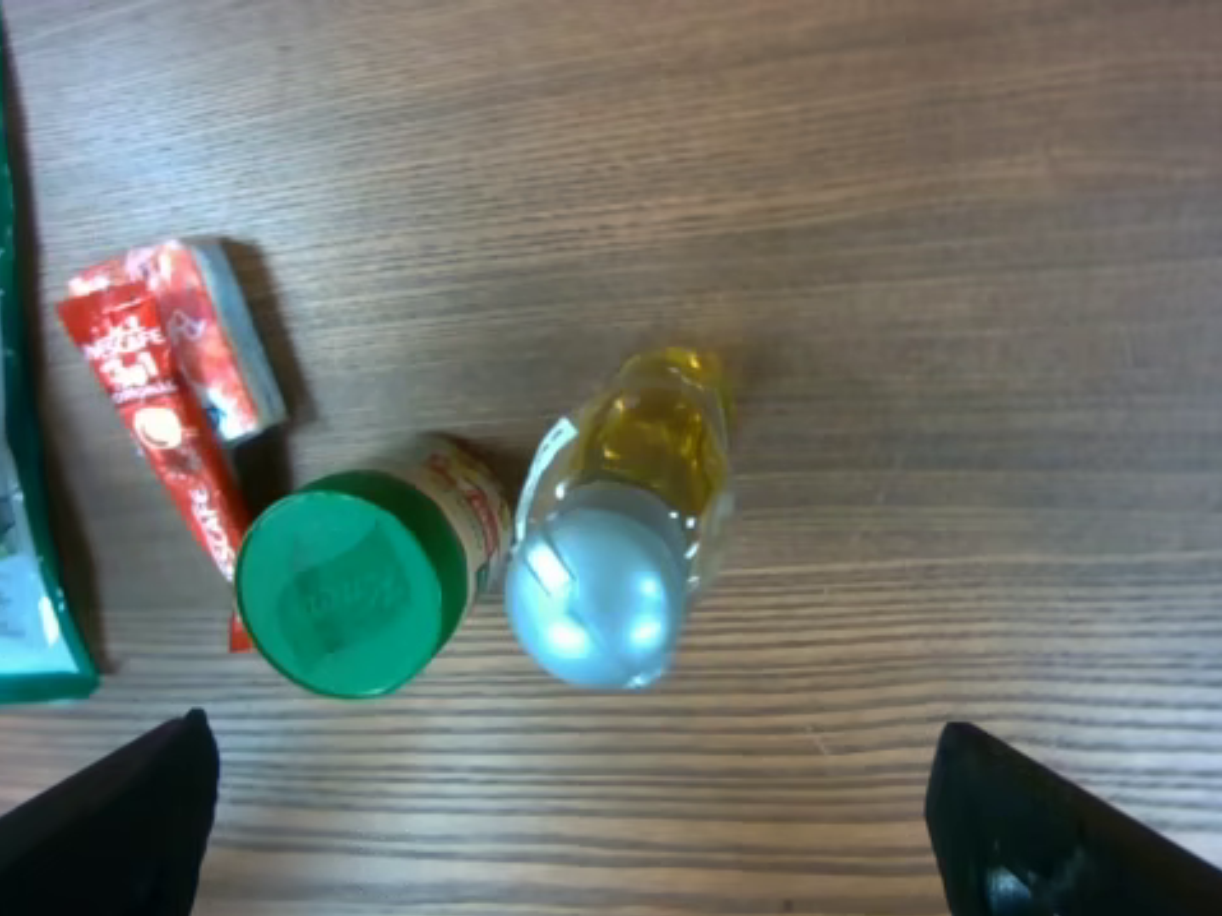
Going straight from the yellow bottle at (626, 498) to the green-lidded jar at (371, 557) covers 11.4 cm.
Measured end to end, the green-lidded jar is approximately 9.3 cm.
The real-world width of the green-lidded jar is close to 5.9 cm.
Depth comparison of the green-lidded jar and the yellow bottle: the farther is the green-lidded jar.
